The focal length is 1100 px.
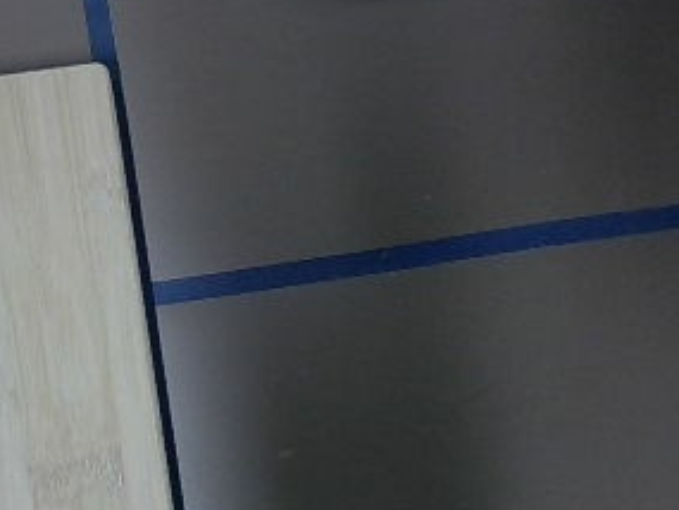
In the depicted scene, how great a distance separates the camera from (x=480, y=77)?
452 mm

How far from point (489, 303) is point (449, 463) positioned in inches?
2.69

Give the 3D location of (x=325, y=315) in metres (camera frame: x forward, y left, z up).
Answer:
(0.452, 0.006, -0.025)

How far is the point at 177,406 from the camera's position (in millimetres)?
448

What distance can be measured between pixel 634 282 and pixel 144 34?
222 mm

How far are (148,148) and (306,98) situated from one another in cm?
6.6

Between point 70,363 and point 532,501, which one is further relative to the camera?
point 532,501

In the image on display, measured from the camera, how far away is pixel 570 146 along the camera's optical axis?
456 millimetres

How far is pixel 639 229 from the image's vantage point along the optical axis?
460 millimetres

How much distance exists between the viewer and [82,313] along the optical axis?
1.420 ft

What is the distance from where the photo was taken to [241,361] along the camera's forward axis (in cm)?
45.0

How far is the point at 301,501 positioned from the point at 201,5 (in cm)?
20.6

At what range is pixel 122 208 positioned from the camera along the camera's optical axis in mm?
433

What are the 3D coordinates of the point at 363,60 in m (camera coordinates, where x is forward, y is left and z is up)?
(0.448, -0.009, 0.077)

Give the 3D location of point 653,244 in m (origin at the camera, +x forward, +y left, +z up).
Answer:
(0.461, -0.126, 0.004)

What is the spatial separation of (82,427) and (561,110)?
0.757ft

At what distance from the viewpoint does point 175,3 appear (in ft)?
1.443

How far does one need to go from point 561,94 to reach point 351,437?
162mm

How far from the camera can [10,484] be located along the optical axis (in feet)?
1.423
